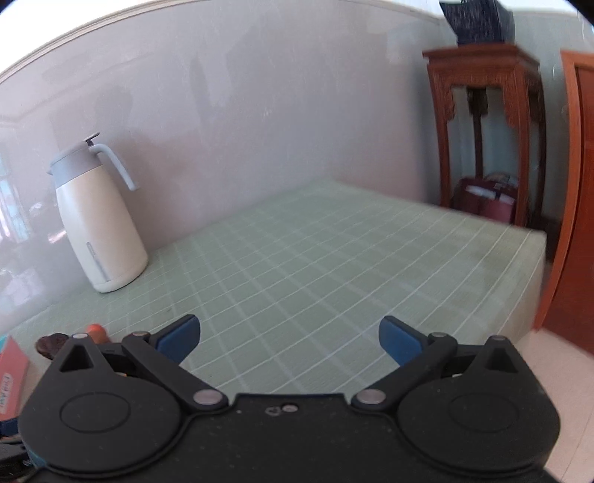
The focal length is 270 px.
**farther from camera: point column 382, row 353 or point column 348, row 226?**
point column 348, row 226

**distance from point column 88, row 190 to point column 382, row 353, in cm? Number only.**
47.1

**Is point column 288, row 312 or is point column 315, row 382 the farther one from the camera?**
point column 288, row 312

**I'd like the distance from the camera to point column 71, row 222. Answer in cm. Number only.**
35.7

